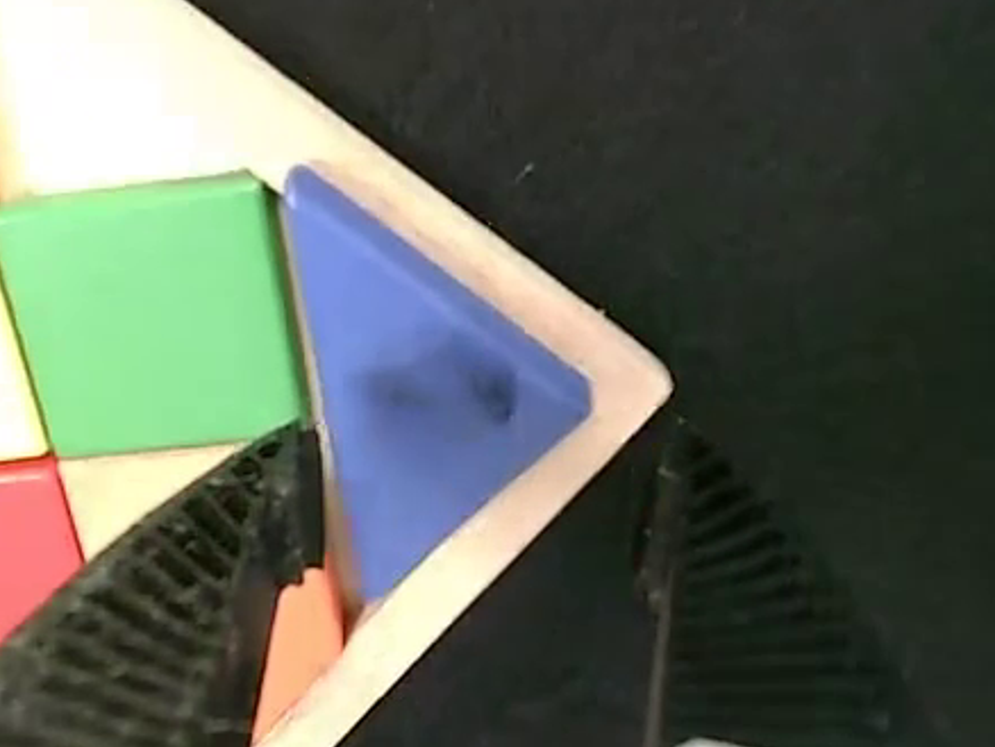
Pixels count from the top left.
<question>If the photo were cut vertically halfway between the dark blue triangle and the green square, would the green square be on the left or right piece? Answer in JSON.</question>
<answer>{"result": "left"}</answer>
<question>Which side of the dark blue triangle would I tap, left or right as seen in the image, to move it farther from the green square? Answer in JSON.</question>
<answer>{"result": "left"}</answer>
